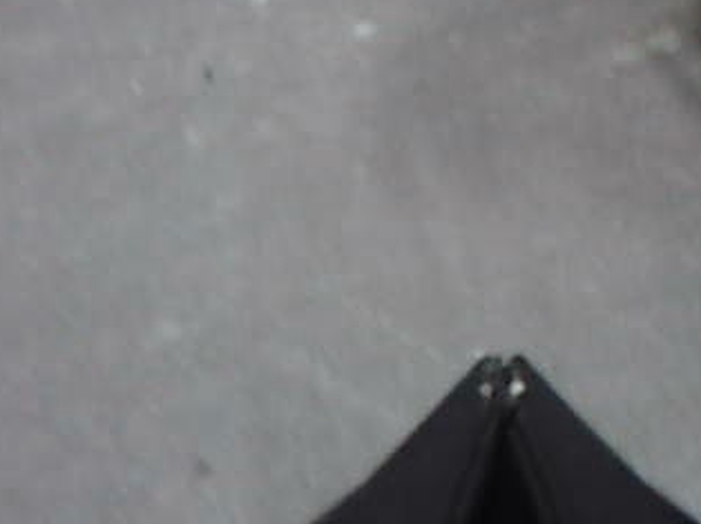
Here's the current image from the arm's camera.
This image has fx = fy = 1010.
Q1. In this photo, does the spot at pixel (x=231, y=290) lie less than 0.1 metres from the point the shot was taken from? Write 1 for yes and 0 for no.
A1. 0

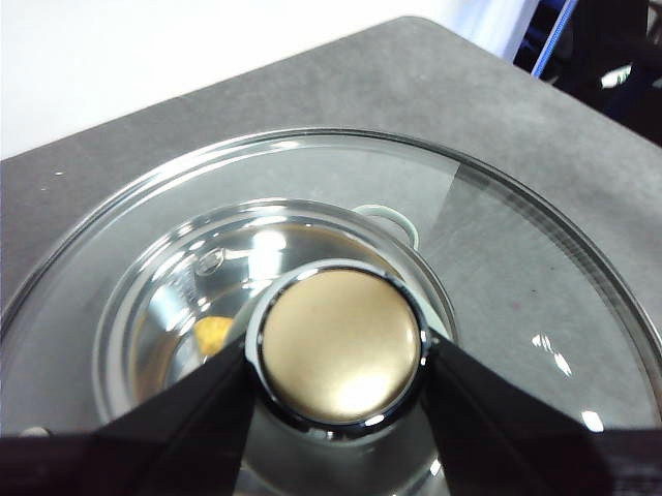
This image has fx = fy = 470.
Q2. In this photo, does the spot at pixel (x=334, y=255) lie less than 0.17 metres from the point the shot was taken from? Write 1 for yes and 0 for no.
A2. 0

